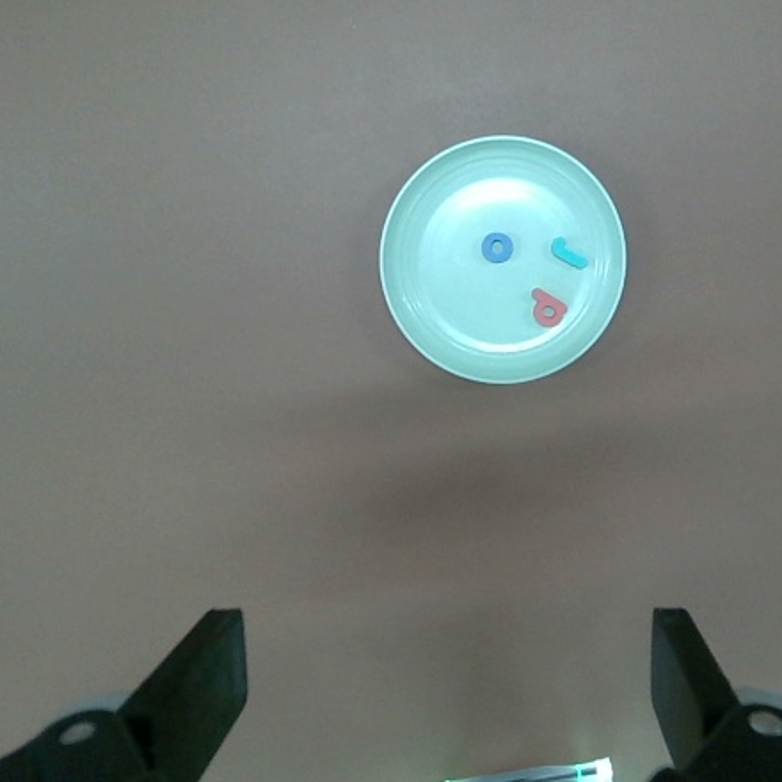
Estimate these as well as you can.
Query: The green plate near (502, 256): offset from the fingertips, in the hand frame?
Result: 16 millimetres to the right; 114 millimetres up; 420 millimetres forward
